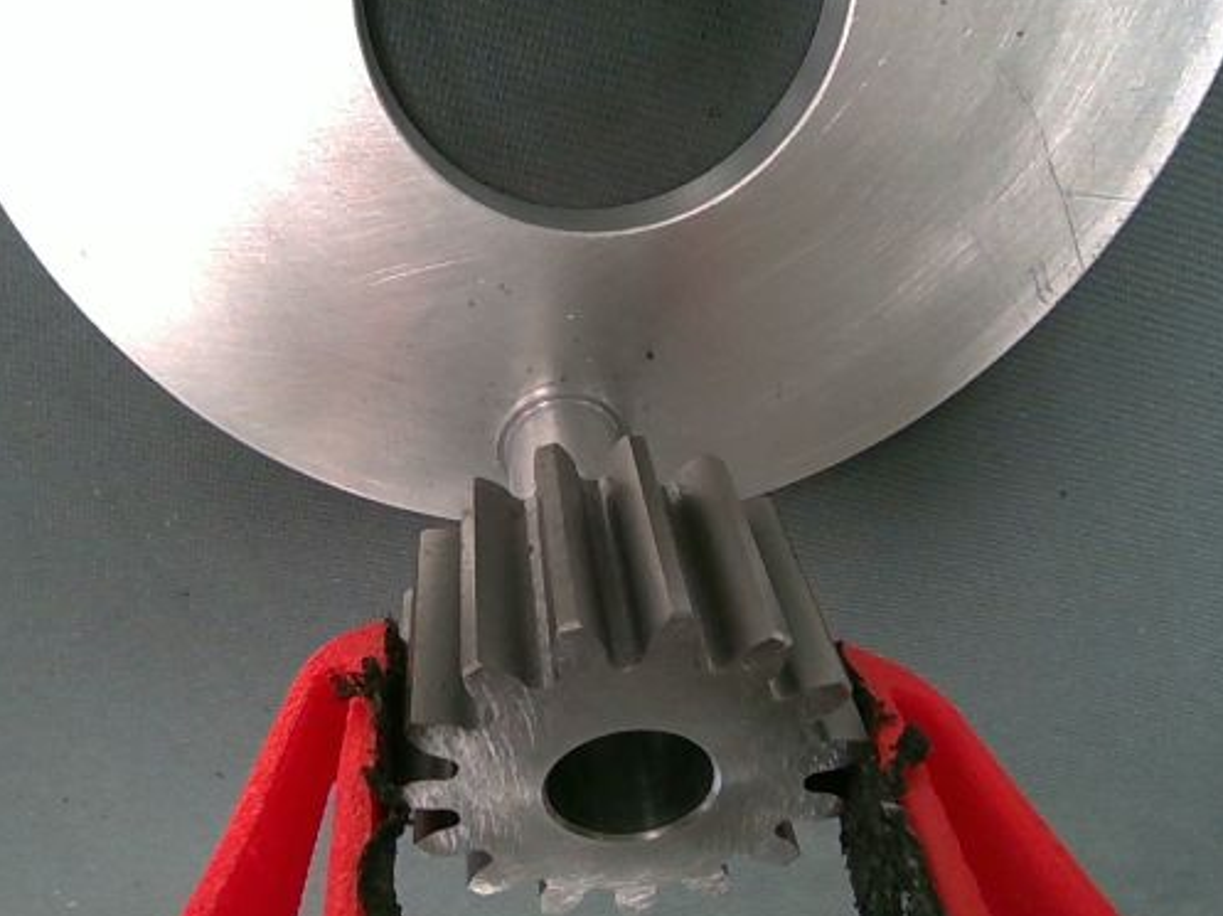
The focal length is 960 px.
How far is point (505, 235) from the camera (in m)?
0.11
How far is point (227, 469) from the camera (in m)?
0.13
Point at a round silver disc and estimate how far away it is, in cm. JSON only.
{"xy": [173, 112], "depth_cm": 10.2}
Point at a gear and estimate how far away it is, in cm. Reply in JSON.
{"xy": [628, 693], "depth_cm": 7.6}
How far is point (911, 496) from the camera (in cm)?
14.2
